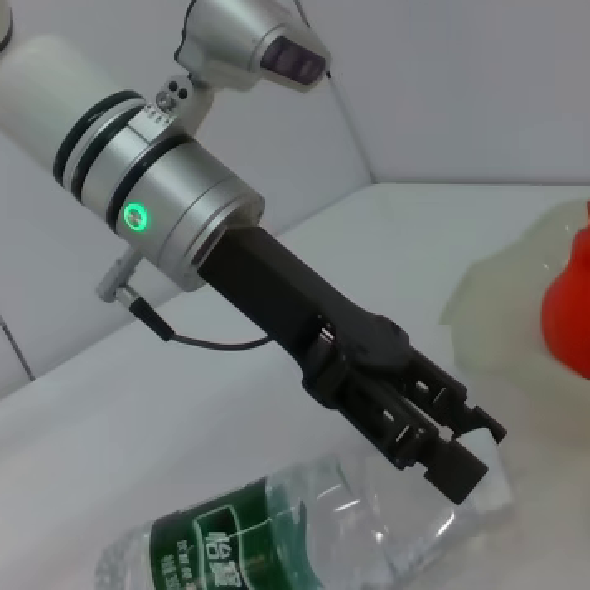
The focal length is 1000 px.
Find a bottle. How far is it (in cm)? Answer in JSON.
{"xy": [340, 522], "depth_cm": 41.6}
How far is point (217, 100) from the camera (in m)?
0.998
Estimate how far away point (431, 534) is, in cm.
40.8
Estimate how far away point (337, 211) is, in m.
1.032
